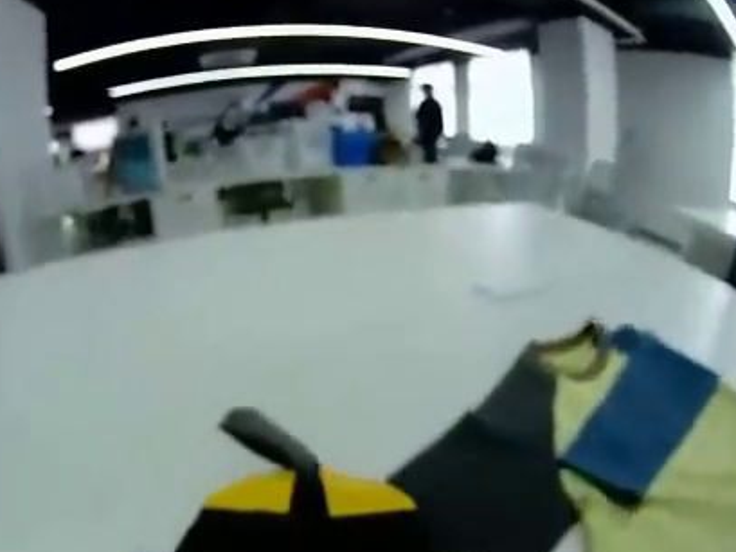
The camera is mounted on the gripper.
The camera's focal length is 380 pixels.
How far into the scene is point 51,89, counting from the camera (mm)? Leave out the unit.
3600

How far into the scene is point 441,479, counting from the camera (mm)? Leave out the unit.
258

How far into the scene is point 510,480, counting from the camera (mm)? Leave out the unit.
253

How far into the scene is point 108,281, counting from the camera (mm)? Leave out the unit.
629

How far into the scene is point 247,301, counting from the camera (mm)? Leave out the unit.
547

